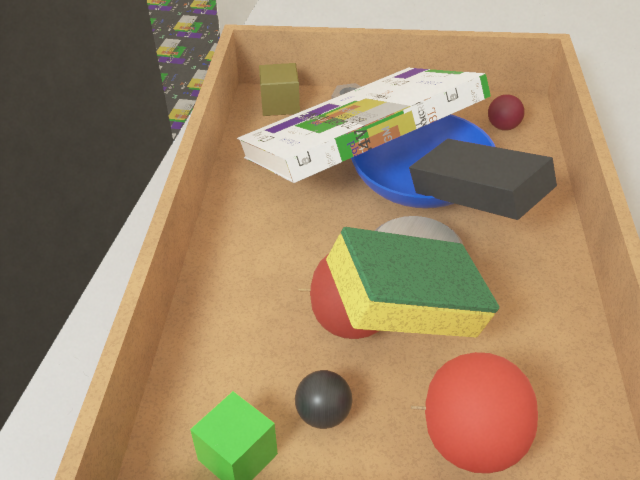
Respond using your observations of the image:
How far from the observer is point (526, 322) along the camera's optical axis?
0.613m

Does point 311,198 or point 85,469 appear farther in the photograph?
point 311,198

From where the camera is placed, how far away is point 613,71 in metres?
0.909

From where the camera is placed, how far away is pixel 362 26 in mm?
1003

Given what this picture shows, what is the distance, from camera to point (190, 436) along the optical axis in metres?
0.539

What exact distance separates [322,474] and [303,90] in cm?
50.7

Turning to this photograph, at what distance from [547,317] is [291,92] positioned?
0.386 meters

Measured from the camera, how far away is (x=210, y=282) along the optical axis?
2.139 feet

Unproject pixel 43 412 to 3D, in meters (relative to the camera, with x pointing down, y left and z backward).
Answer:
(0.134, 0.214, -0.559)

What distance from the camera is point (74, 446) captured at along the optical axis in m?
0.453

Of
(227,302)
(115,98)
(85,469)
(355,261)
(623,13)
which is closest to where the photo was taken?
(85,469)

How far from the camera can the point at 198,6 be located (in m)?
2.878

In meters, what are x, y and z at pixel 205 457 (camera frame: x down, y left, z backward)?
(0.153, 0.081, -0.508)

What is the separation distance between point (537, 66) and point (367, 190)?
276mm

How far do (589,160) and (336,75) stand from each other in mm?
328

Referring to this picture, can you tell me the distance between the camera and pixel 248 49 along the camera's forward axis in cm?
86.2

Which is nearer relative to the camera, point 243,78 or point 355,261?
point 355,261
